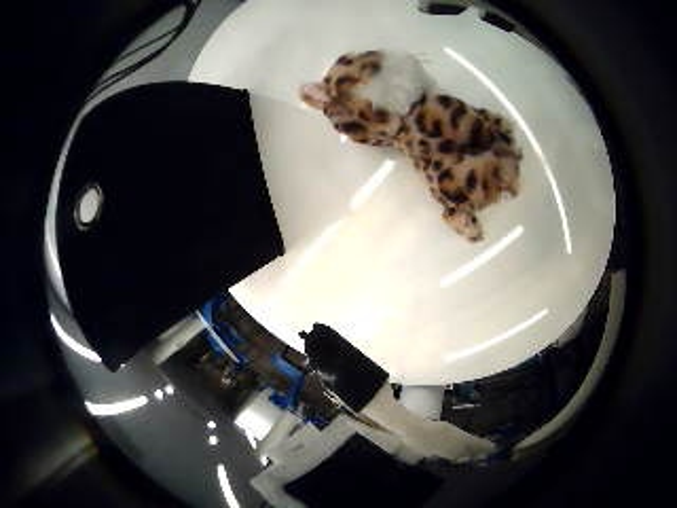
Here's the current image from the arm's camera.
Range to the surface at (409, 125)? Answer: 6.8 centimeters.
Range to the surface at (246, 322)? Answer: 298.8 centimeters.
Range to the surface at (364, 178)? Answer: 14.5 centimeters.
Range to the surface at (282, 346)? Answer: 256.8 centimeters.
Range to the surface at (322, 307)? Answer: 25.6 centimeters.
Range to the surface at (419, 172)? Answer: 9.1 centimeters.
